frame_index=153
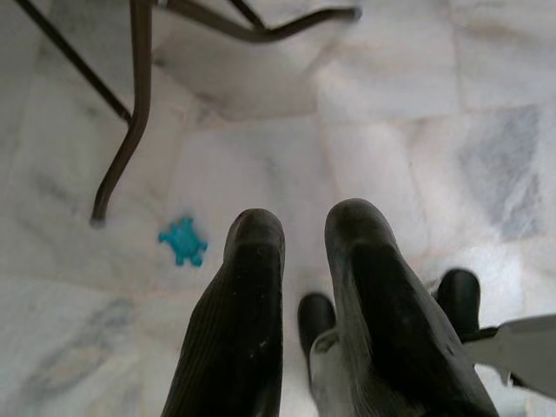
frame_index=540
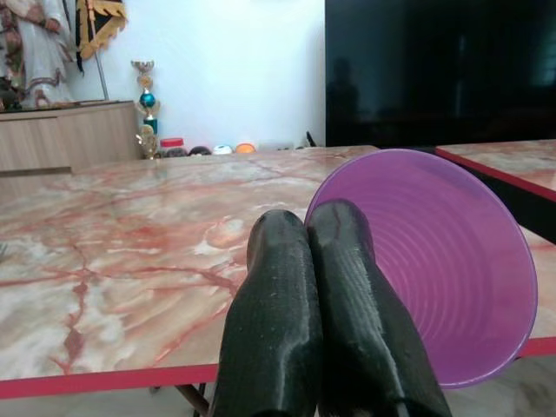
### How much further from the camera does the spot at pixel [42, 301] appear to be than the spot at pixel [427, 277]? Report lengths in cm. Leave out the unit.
22.1

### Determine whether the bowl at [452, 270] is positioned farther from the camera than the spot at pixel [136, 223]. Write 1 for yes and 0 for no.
0

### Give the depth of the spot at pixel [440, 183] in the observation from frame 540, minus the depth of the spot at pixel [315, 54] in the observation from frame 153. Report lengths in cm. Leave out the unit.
-53.2

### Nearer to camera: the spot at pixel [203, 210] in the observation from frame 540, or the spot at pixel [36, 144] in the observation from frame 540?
spot at pixel [203, 210] in the observation from frame 540

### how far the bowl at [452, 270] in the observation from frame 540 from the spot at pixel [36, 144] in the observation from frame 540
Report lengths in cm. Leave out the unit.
123.1

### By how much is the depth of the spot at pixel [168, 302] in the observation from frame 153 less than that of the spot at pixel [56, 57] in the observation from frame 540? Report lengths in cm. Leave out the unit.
67.7

